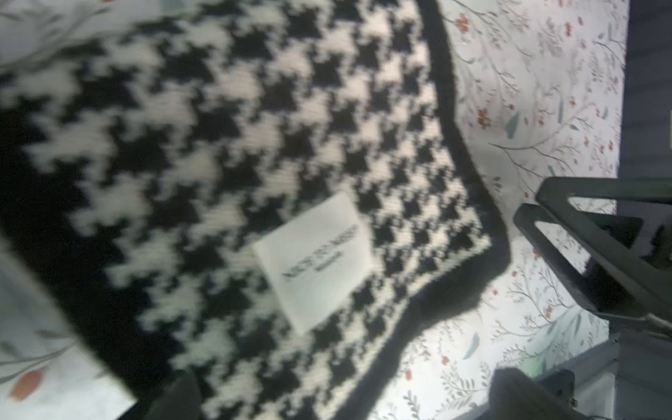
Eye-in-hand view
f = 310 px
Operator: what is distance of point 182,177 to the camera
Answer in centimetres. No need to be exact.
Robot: 10
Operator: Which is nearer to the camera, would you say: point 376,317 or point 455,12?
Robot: point 376,317
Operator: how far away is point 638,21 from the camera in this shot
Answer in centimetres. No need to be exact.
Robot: 51
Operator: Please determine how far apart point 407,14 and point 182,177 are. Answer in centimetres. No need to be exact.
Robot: 13
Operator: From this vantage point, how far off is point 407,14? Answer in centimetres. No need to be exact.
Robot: 15
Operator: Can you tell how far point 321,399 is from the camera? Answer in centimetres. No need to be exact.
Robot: 13
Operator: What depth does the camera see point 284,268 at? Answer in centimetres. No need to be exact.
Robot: 12
